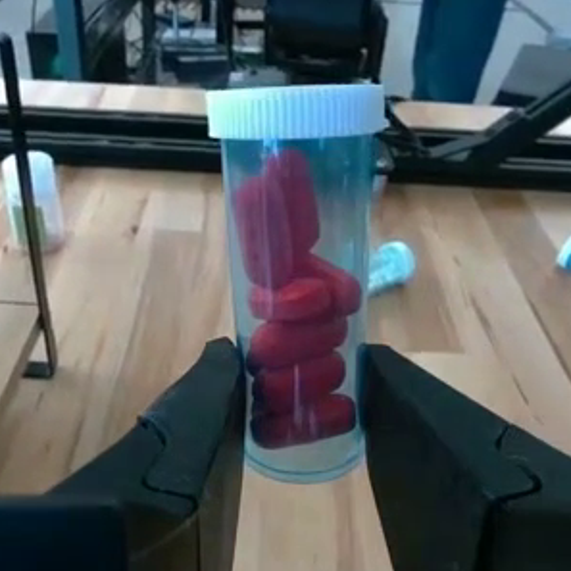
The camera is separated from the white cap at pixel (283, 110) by 8.3 cm.
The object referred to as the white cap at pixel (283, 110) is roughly 2.5 cm long.
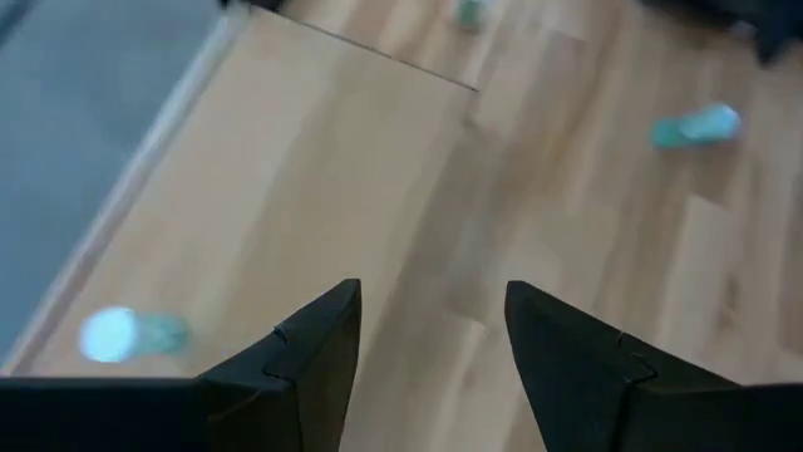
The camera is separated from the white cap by 20.7 cm.
